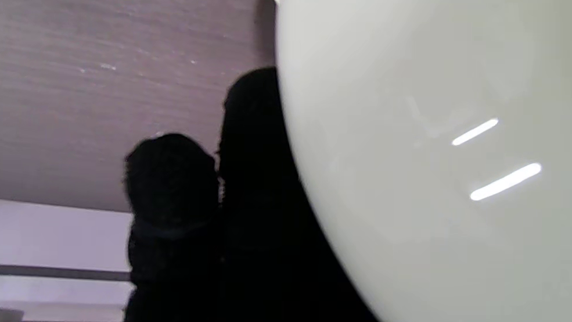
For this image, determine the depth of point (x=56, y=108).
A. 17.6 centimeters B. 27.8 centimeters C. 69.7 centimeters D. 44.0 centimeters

A

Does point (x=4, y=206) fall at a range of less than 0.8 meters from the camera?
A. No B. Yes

B

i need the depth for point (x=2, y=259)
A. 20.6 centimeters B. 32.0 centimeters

B

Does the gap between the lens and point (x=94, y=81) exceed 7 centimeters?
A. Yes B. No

A

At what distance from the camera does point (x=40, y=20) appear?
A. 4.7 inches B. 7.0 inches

A

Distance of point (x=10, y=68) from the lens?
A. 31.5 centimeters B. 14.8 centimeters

B

